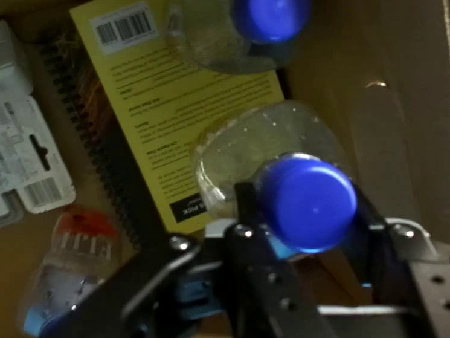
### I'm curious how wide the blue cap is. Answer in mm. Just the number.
31

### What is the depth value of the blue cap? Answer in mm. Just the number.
147

